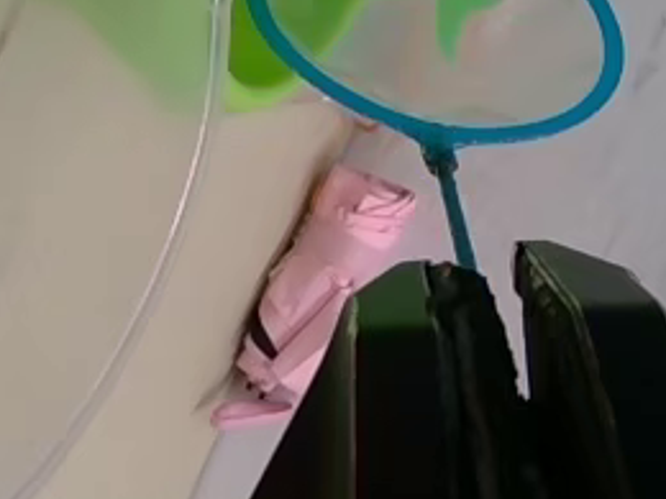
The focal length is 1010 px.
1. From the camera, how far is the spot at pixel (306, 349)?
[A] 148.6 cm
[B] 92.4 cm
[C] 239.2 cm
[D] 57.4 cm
D
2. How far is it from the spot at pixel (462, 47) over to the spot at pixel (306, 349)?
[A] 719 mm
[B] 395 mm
B
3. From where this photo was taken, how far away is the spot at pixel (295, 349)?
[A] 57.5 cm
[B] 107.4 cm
A
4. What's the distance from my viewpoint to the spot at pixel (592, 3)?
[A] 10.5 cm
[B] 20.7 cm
B
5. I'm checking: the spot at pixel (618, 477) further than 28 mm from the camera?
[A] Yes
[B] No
A
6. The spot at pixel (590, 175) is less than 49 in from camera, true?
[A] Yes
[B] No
A
